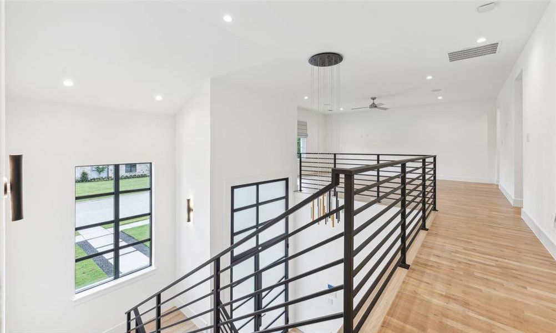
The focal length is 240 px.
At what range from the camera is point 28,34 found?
10.1ft

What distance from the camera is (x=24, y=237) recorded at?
4.16 m

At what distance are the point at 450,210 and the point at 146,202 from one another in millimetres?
6554

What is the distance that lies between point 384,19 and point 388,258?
4674 millimetres

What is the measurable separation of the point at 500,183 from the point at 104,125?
10038 millimetres

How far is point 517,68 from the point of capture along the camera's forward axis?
457cm

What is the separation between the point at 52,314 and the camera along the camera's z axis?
4.44 m

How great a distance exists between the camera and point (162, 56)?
399cm

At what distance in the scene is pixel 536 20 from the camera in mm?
3168

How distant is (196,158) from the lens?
5.32 metres

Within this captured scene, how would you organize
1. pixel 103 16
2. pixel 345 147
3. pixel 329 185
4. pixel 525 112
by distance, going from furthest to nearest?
pixel 345 147 > pixel 525 112 > pixel 103 16 > pixel 329 185

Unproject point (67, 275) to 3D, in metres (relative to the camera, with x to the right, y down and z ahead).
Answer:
(-3.99, 2.07, 4.62)

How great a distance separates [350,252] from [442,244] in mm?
2522

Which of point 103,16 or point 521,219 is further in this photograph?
point 521,219

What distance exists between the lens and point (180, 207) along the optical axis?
5.97m

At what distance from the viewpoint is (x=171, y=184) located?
6.04 m

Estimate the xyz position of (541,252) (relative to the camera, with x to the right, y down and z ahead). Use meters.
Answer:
(3.07, 1.00, 2.83)

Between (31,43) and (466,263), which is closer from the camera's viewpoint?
(466,263)

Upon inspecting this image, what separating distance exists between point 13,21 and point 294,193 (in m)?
6.08

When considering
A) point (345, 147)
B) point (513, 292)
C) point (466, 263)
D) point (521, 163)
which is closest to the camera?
point (513, 292)

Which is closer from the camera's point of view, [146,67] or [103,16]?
[103,16]

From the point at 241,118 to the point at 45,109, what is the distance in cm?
354

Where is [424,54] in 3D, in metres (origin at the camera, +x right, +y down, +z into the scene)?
(2.57, -1.96, 4.28)
